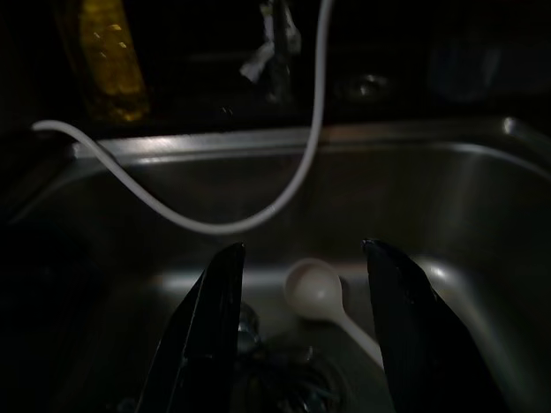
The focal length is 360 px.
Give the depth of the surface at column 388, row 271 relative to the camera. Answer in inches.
About 3.6 inches

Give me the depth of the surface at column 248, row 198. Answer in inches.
About 17.0 inches

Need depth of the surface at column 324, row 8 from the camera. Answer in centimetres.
About 32.0 centimetres

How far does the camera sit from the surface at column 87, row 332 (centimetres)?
About 40.1 centimetres

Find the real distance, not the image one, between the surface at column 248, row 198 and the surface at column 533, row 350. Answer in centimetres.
About 32.8 centimetres

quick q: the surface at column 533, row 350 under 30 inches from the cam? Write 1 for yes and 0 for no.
1

